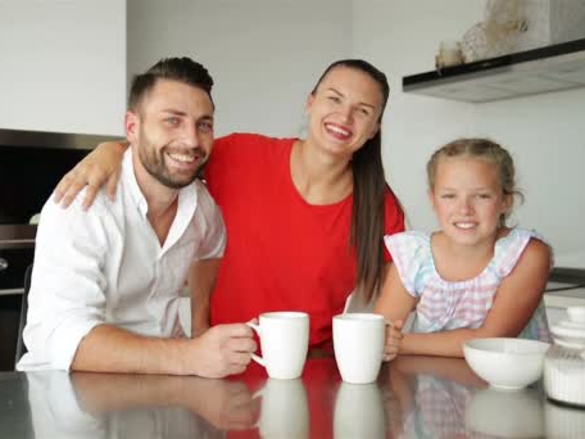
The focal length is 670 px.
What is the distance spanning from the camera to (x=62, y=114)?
263 cm

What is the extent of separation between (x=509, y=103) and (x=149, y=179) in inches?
82.1

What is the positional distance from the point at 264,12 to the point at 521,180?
165 centimetres

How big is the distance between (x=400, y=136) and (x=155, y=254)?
2374 millimetres

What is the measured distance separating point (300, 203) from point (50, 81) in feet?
4.61

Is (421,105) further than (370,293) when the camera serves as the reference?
Yes

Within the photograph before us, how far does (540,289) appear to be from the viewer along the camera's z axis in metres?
1.35

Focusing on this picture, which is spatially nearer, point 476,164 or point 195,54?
point 476,164

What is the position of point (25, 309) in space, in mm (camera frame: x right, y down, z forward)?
(-560, 190, 1403)

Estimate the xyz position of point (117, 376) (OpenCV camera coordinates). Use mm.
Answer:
(-257, 230, 982)

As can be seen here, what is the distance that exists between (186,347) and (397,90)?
2.82 meters

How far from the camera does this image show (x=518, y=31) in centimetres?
258

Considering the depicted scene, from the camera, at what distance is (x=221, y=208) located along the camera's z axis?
1738 mm

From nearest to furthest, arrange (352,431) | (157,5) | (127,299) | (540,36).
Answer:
(352,431) → (127,299) → (540,36) → (157,5)

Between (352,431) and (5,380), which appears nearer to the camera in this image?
(352,431)

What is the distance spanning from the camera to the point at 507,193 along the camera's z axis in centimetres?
146

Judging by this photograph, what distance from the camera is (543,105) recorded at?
2.88m

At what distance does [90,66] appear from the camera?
266 centimetres

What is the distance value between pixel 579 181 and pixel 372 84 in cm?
153

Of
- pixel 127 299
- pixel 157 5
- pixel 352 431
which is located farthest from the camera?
pixel 157 5

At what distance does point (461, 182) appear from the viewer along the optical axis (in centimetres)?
141

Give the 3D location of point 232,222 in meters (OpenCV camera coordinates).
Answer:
(-0.15, 0.01, 1.72)

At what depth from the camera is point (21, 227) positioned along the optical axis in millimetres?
2619
